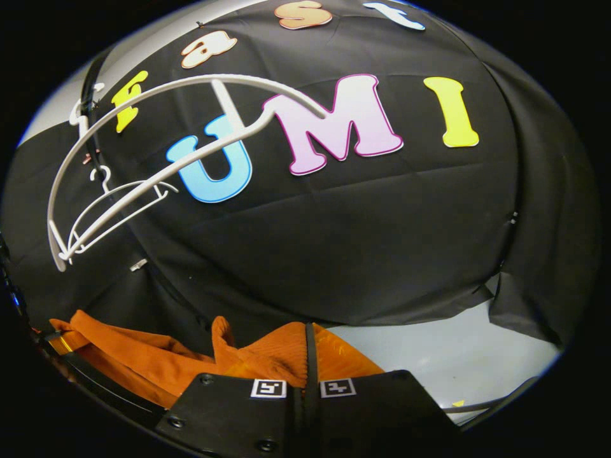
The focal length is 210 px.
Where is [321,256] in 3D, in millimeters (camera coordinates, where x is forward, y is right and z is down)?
(728, 59, 110)

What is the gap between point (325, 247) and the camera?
706 millimetres

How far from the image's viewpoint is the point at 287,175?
592 millimetres

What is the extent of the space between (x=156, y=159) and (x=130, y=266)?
637mm

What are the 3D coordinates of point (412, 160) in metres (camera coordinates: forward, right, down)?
(0.517, 0.318, -0.232)

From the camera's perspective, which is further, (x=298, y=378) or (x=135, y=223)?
(x=135, y=223)

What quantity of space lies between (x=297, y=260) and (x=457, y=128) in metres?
0.778

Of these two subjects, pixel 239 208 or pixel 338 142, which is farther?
pixel 239 208

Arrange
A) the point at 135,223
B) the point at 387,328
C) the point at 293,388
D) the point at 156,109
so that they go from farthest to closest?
the point at 387,328, the point at 135,223, the point at 156,109, the point at 293,388

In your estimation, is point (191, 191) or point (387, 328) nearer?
point (191, 191)

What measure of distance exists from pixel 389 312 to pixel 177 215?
1.080 m

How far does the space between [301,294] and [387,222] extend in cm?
49.8

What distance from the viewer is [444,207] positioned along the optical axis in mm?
576

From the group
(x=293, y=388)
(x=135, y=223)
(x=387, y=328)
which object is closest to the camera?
(x=293, y=388)

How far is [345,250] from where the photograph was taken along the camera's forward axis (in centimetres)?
70.5

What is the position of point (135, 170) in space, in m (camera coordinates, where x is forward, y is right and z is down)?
(0.611, -0.724, -0.291)

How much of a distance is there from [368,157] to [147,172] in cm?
81.6

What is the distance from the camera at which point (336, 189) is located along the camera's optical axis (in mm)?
598

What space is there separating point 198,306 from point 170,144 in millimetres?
890

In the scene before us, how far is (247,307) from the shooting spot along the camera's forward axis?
3.103ft

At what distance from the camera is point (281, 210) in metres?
0.652

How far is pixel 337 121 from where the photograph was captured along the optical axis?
490 mm

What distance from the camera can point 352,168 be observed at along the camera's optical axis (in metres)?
0.558
